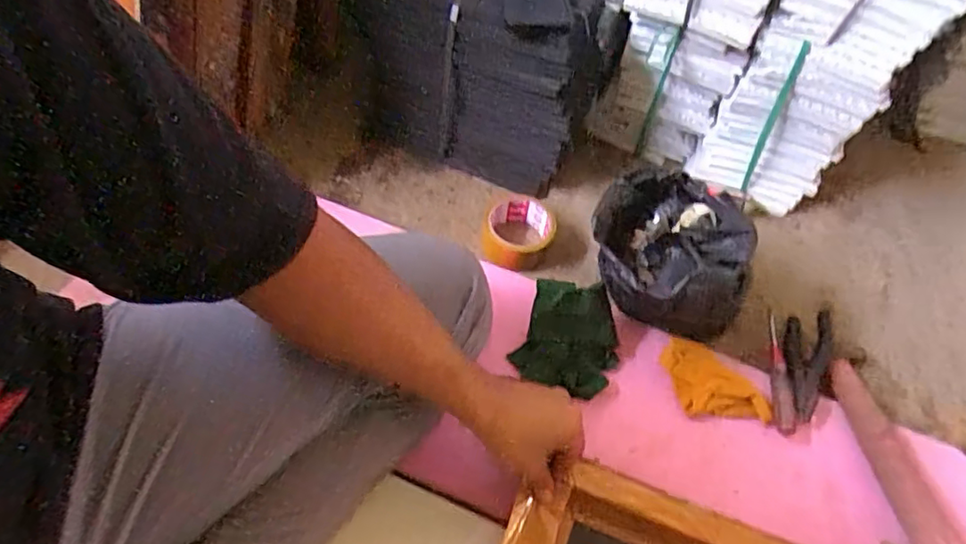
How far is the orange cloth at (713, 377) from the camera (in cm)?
69.3
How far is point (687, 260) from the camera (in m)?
0.643
